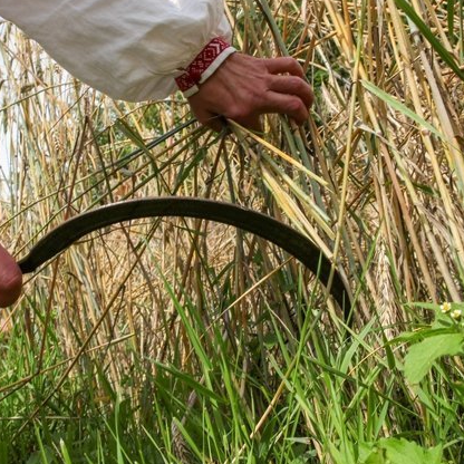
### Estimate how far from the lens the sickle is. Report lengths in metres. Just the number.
1.48

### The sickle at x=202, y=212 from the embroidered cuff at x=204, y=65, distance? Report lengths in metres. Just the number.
0.20

